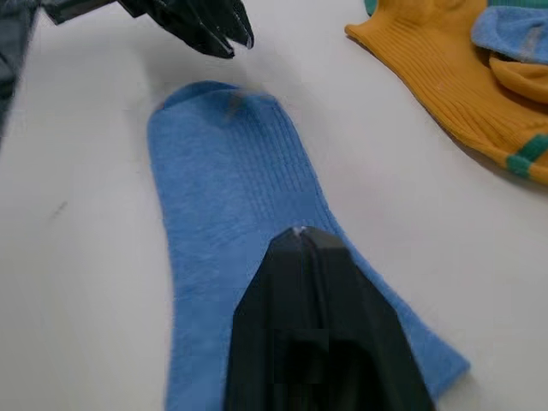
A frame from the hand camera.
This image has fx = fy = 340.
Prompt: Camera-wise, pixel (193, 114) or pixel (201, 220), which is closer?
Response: pixel (201, 220)

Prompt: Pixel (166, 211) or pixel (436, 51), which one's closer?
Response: pixel (166, 211)

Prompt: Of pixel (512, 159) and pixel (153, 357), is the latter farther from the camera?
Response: no

